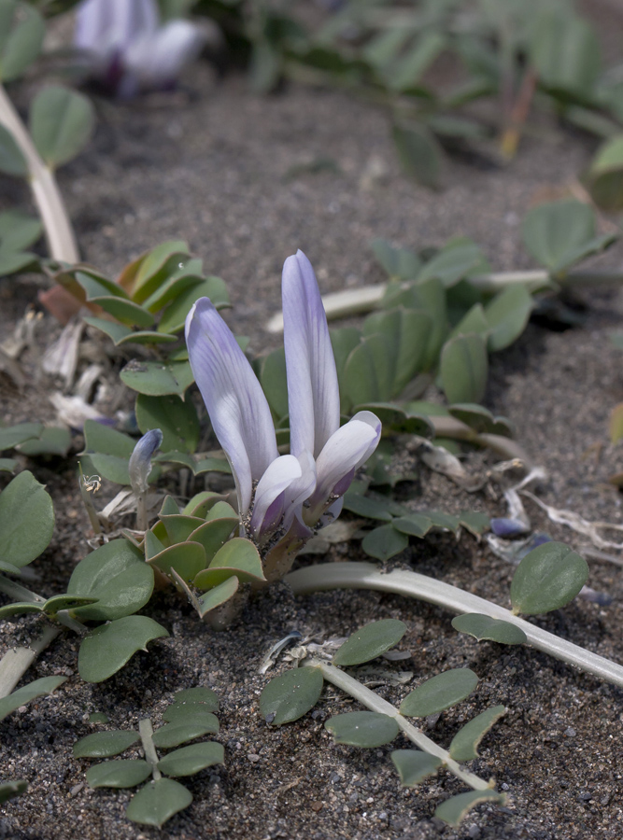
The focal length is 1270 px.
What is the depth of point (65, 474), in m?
0.157
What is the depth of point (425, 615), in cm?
14.7
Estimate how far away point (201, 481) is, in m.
0.152
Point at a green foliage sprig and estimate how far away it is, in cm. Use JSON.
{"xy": [171, 765], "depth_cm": 12.2}
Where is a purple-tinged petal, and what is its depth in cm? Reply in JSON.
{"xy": [231, 397], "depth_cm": 12.7}
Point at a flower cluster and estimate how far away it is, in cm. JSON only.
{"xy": [312, 416], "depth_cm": 12.7}
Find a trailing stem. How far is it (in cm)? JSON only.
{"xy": [400, 721], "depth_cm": 12.8}
